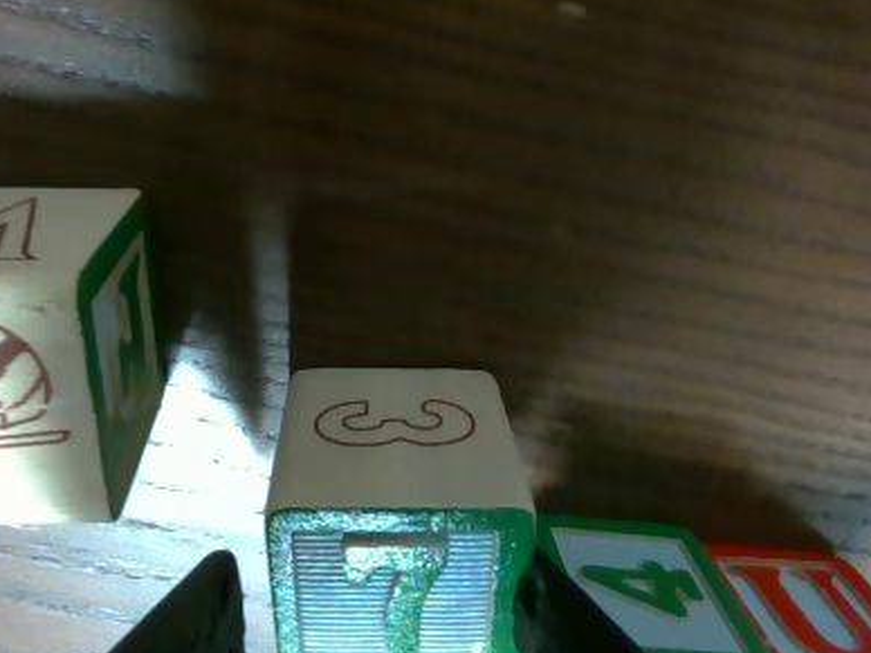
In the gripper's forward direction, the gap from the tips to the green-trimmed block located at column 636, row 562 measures 1.6cm.
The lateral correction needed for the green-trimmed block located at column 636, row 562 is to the right.
